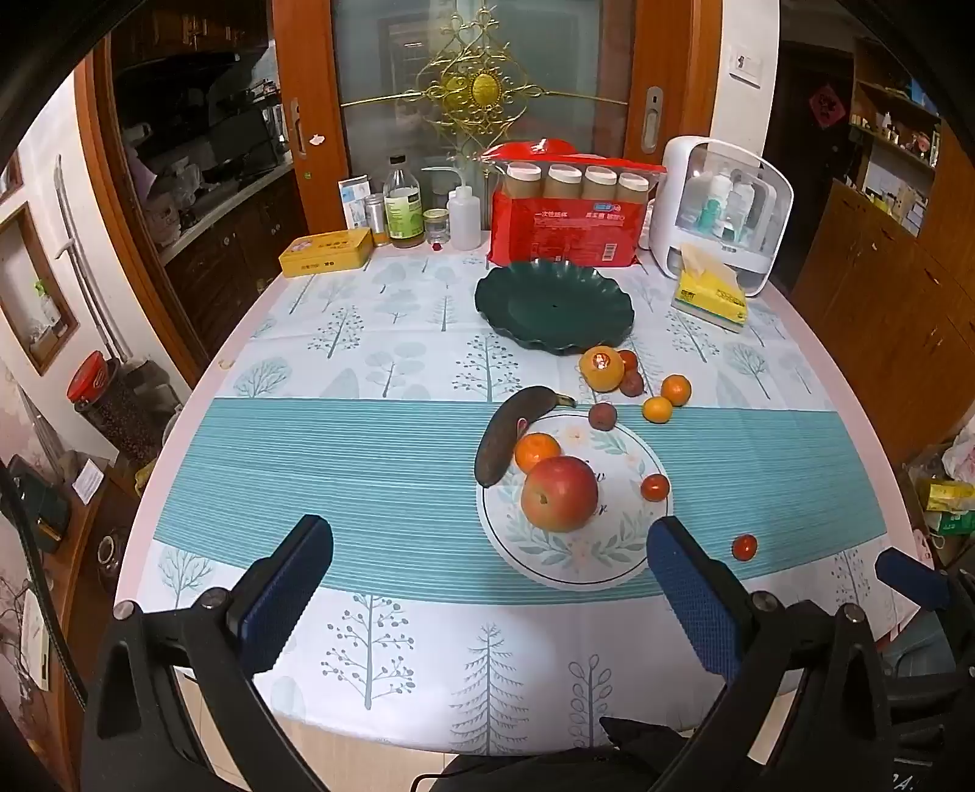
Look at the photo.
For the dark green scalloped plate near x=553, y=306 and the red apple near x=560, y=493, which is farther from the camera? the dark green scalloped plate
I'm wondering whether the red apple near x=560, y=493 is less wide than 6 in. yes
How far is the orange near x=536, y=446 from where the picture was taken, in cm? 35.8 cm
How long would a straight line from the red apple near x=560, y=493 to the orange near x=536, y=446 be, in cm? 6.7 cm
